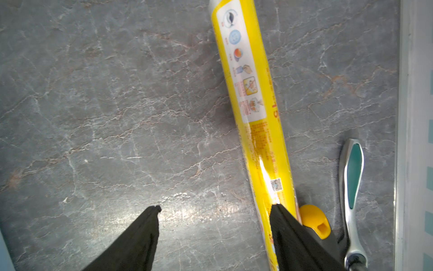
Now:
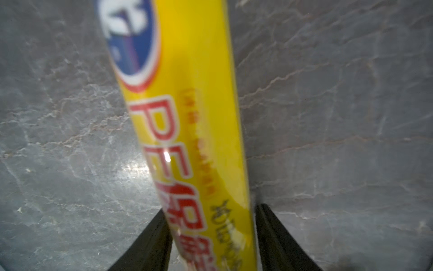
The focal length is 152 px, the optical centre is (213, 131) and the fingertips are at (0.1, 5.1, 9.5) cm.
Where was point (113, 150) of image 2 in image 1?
[152, 136]
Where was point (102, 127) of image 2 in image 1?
[147, 122]
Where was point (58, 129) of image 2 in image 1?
[118, 127]
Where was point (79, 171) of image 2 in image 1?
[125, 155]
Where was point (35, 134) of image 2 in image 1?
[100, 132]
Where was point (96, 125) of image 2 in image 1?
[143, 121]
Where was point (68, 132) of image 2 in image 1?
[124, 128]
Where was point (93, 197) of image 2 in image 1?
[132, 175]
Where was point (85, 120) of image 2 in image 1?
[137, 119]
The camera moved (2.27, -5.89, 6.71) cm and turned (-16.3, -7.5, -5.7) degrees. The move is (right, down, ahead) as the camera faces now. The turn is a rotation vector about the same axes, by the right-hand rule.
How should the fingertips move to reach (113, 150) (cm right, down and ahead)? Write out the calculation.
Same point in image 1: (152, 136)
Lens distortion: small
With the camera's turn undone = (152, 136) rotated by (16.3, 7.5, 5.7) degrees = (174, 87)
Shift in y = 87 - 150 = -63 px
Pixels from centre = 87 - 131 = -44 px
Depth = (focal length * move down - pixels from centre * move ahead) / shift = (152 * (-5.89) - (-44) * 6.71) / (-63) = (-895.28 - (-295.24)) / (-63) = -600.04 / (-63) = 9.5 cm
Right of the camera = (x - centre x) * depth / focal length = (113 - 213) * 9.5 / 152 = -6.2 cm
Down from the camera = (y - centre y) * depth / focal length = (150 - 131) * 9.5 / 152 = 1.2 cm
Offset = (right, down, depth) - fingertips = (-6.2, 1.2, 9.5) - (0.1, 5.1, 9.5) = (-6.3, -3.9, 0.0) cm
Between the fingers? no
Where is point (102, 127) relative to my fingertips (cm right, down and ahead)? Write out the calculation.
Same point in image 1: (147, 122)
Lens distortion: small
With the camera's turn undone = (147, 122) rotated by (16.3, 7.5, 5.7) degrees = (170, 72)
Shift in x = 170 - 102 = 68 px
Pixels from centre = 170 - 213 = -43 px
Depth = (focal length * move right - pixels from centre * move ahead) / shift = (152 * 2.27 - (-43) * 6.71) / 68 = (345.04 - (-288.53)) / 68 = 633.57 / 68 = 9.3 cm
Right of the camera = (x - centre x) * depth / focal length = (102 - 213) * 9.3 / 152 = -6.8 cm
Down from the camera = (y - centre y) * depth / focal length = (127 - 131) * 9.3 / 152 = -0.2 cm
Offset = (right, down, depth) - fingertips = (-6.8, -0.2, 9.3) - (0.1, 5.1, 9.5) = (-6.9, -5.3, -0.2) cm
Between the fingers? no
